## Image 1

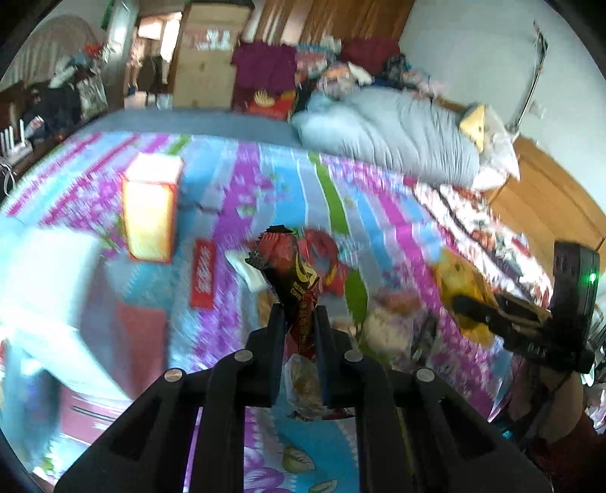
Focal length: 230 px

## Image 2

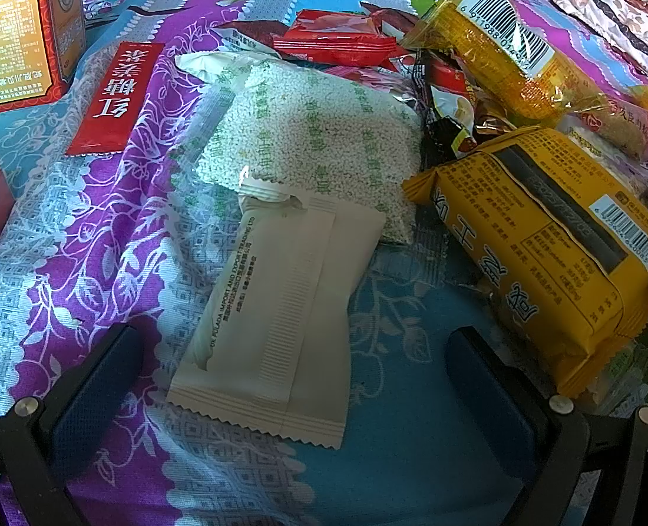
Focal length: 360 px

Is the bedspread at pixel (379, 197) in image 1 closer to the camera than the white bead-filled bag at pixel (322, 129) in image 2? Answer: Nope.
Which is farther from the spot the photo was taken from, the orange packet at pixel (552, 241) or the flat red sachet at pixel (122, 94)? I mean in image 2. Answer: The flat red sachet.
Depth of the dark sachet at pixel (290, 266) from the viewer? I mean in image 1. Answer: 10.7 cm.
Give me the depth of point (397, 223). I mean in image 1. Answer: 61.7 cm.
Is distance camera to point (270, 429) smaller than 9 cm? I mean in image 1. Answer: Nope.
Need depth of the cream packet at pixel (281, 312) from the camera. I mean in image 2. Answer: 10.3 cm.
